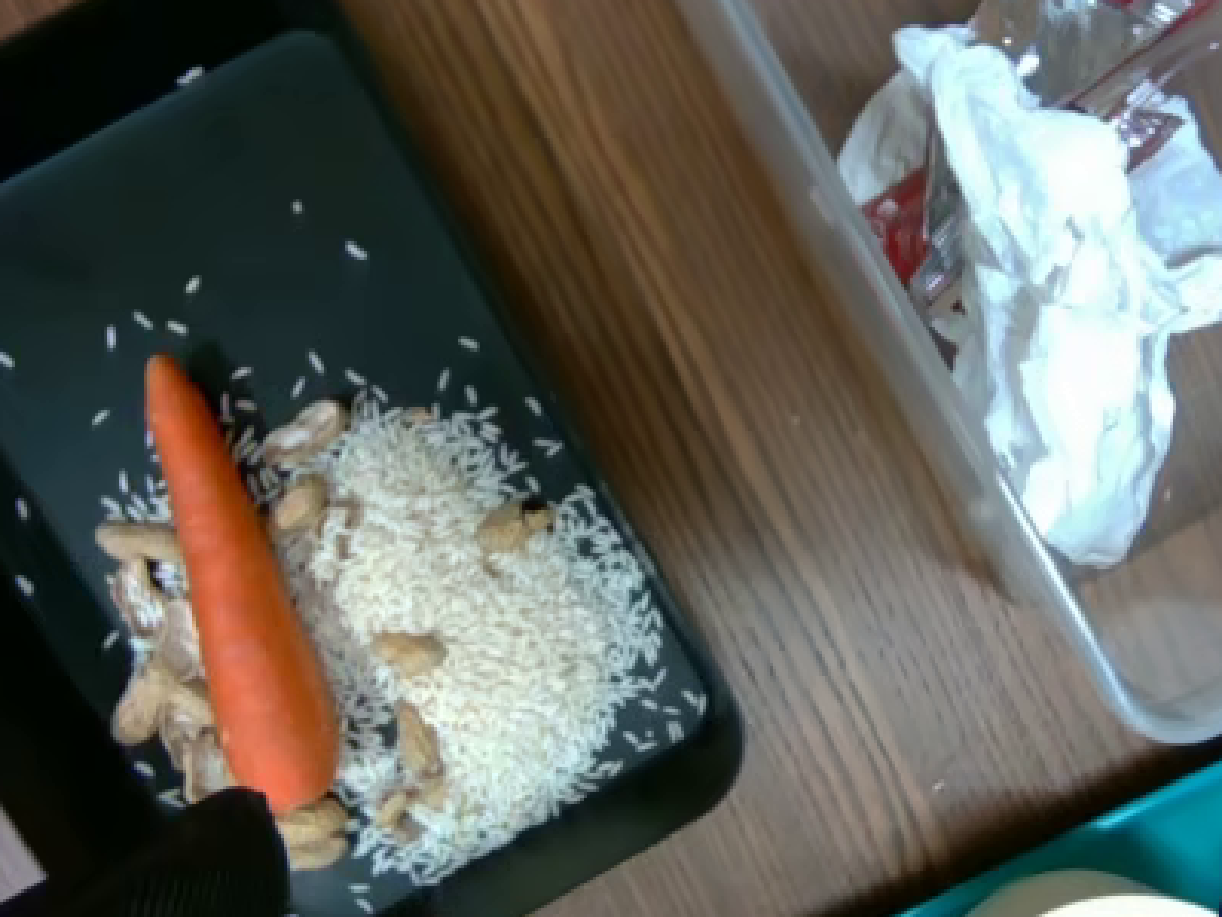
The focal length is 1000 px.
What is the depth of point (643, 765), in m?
0.315
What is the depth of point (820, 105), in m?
0.306
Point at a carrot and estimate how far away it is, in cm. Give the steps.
Location: (261, 670)
Opposite edges: (165, 355), (302, 802)
Apparent span = sqrt((302 - 165)^2 + (802 - 355)^2) = 468 px
Actual span ≈ 13.4 cm
Distance = focal length * actual span / apparent span = 1000 * 13.4 / 468 = 28.6 cm
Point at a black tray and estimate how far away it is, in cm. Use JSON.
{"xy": [10, 212], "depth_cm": 28.9}
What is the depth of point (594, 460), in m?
0.304
